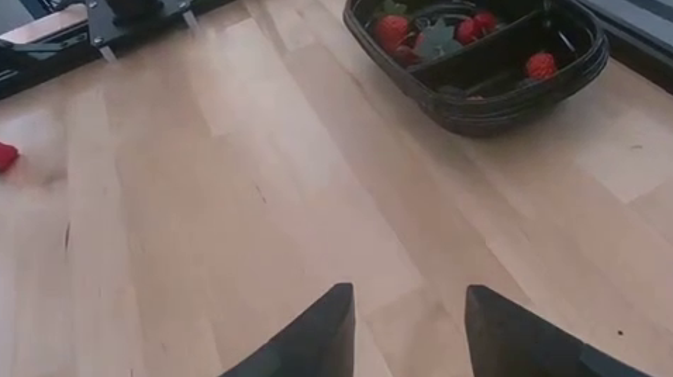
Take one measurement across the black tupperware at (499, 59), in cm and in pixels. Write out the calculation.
Real span: about 17.2 cm
Edge pixels: (373, 59), (607, 59)
Span in the image = 607 - 373 = 234 px
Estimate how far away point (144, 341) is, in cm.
30.9
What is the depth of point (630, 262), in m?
0.273
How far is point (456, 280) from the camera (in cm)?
28.9
